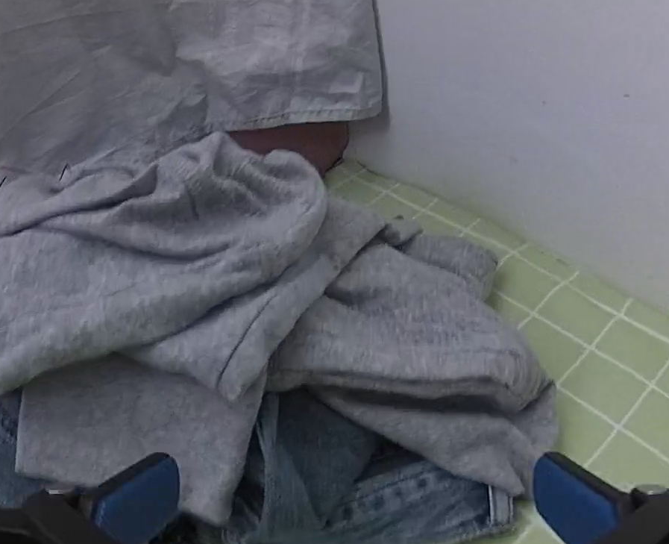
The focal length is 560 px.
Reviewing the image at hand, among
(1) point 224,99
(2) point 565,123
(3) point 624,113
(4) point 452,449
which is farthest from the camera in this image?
(1) point 224,99

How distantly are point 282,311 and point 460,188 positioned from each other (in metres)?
0.312

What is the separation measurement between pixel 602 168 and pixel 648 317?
0.121 metres

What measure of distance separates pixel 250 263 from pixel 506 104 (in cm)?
28.2

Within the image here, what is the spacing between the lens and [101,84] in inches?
14.28

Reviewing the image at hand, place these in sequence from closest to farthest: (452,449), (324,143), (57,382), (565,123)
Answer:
(57,382) → (452,449) → (565,123) → (324,143)

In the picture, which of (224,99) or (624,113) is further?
(224,99)

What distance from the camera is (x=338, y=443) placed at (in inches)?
9.25

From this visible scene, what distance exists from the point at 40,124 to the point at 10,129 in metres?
0.023

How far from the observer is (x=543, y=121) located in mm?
388

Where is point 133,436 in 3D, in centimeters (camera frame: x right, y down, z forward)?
(-7.9, 6.3, 20.0)

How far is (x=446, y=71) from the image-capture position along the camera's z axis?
41.7 cm

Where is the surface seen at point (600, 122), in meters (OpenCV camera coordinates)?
(0.188, -0.110, 0.355)

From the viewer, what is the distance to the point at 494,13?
1.188ft

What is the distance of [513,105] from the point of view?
1.305 ft

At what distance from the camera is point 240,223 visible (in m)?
0.226

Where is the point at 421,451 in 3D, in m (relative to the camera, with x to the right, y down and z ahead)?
(0.037, 0.076, 0.225)

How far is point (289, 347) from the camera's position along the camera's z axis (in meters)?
0.217

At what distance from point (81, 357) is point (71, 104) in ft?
0.817

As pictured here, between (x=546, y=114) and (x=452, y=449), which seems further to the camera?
(x=546, y=114)

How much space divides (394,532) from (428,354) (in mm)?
87

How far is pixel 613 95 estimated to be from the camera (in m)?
0.335
